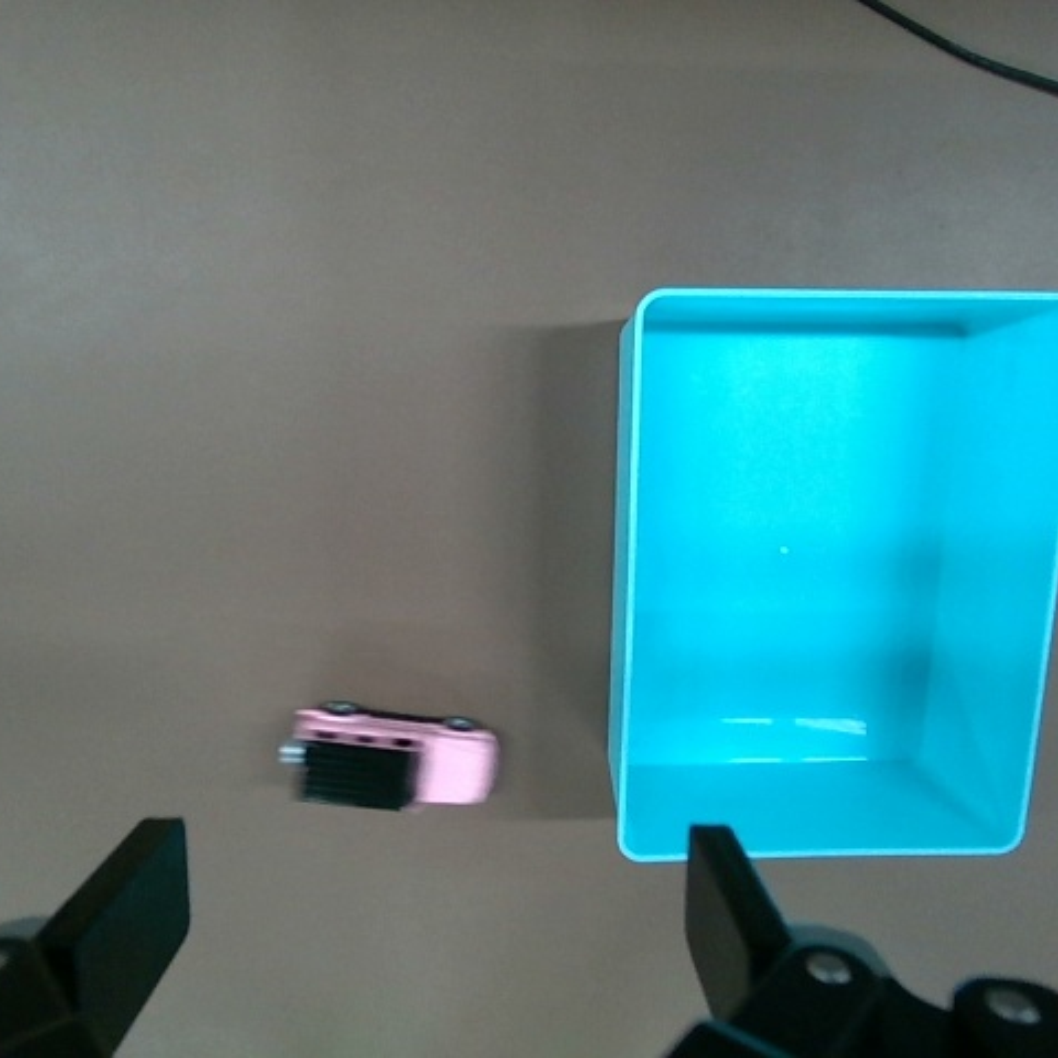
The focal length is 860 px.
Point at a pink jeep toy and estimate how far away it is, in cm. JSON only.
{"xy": [366, 759], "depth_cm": 55.7}
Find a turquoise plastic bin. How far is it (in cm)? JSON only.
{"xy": [845, 463], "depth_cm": 54.9}
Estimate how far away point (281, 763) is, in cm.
57.8
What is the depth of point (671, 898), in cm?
60.5
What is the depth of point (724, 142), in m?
0.508
